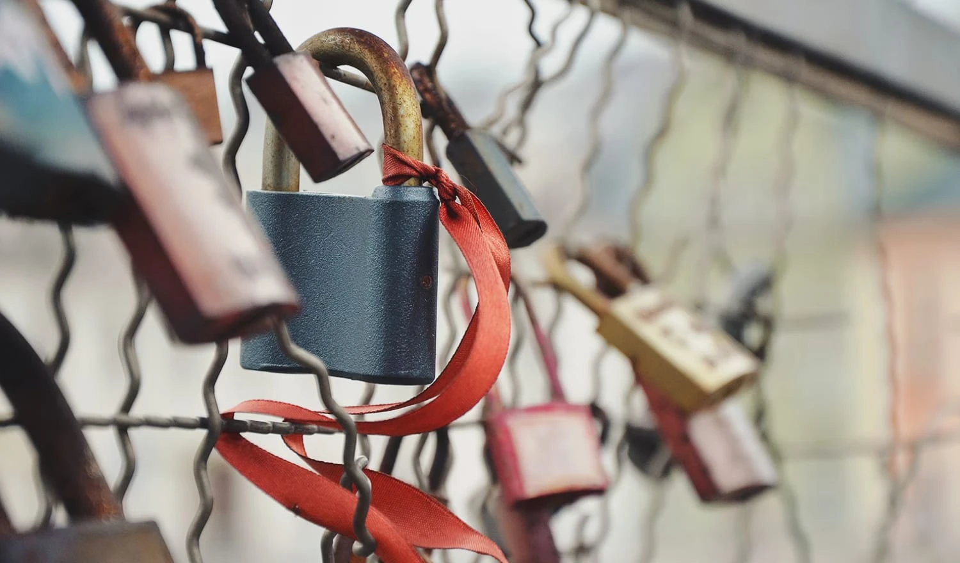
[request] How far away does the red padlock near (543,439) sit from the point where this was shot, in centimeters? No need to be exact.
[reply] 47 cm
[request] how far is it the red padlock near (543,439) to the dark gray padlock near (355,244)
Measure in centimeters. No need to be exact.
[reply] 13 cm
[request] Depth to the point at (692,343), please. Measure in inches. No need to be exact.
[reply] 22 in
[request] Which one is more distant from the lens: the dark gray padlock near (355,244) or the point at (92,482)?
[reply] The dark gray padlock near (355,244)
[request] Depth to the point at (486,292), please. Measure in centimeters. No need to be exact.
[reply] 36 cm
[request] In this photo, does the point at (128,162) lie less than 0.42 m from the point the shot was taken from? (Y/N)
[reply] Y
